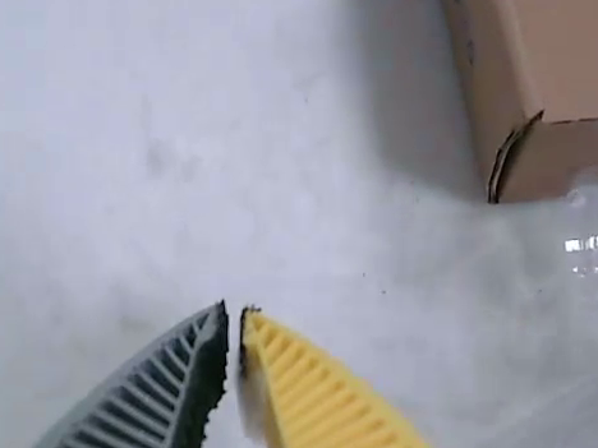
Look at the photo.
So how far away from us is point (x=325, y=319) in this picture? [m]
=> approx. 0.180 meters
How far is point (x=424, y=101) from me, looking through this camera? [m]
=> approx. 0.203 meters
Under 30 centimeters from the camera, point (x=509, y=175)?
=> yes
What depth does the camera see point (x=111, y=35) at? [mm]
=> approx. 235 millimeters
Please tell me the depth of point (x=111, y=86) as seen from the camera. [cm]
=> approx. 22.5 centimeters
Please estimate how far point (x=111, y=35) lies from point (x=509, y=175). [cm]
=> approx. 16.4 centimeters
